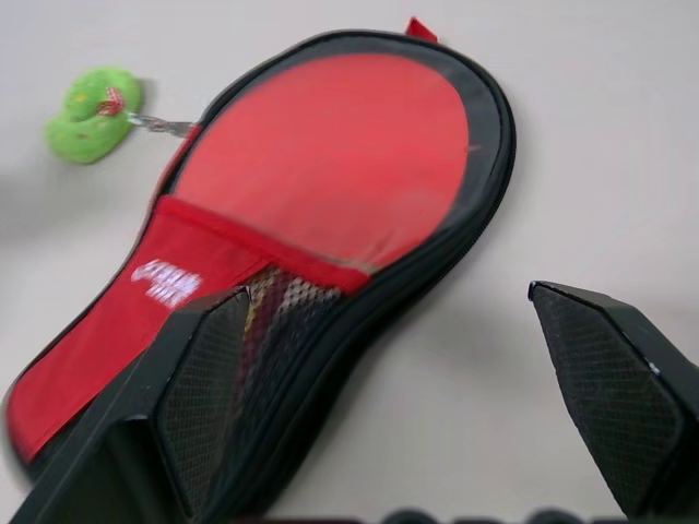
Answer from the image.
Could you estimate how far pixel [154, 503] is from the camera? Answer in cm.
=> 6.2 centimeters from the camera.
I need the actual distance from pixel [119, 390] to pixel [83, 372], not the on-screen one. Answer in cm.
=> My estimate is 14.9 centimeters.
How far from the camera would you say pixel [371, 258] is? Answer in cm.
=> It's 17.5 centimeters away.
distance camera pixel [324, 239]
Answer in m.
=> I'd estimate 0.185 meters.
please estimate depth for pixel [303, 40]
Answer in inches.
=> Depth: 10.2 inches.
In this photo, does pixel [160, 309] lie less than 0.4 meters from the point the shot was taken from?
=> Yes
